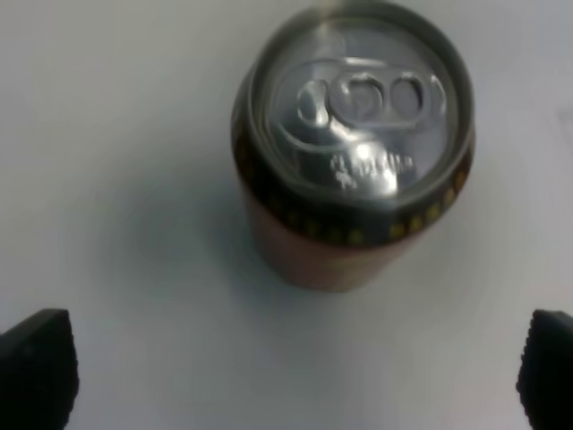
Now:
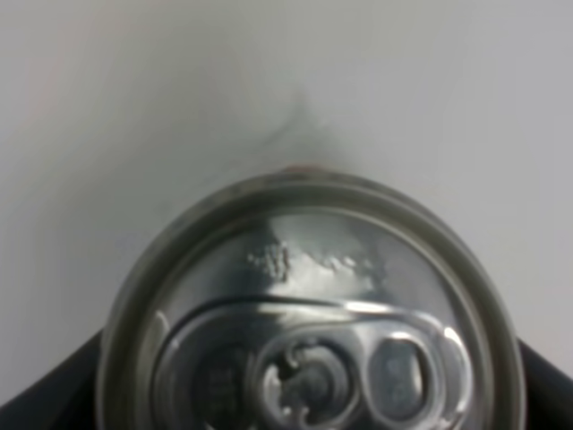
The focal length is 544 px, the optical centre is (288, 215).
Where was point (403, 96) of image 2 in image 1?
out of view
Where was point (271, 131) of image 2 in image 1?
out of view
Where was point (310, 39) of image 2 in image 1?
out of view
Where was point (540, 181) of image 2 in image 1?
out of view
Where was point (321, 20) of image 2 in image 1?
out of view
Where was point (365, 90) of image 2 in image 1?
out of view
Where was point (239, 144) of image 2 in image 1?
out of view
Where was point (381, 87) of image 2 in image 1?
out of view
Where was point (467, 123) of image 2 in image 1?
out of view
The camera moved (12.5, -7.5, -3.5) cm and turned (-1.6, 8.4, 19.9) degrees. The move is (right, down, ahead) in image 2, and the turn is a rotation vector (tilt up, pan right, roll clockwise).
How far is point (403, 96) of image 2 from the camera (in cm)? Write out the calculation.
Match in image 1: out of view, so can't triangulate
Depth by eye ≈ 32.6 cm
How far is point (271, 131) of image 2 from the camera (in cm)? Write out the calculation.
Match in image 1: out of view, so can't triangulate
Depth by eye ≈ 31.6 cm
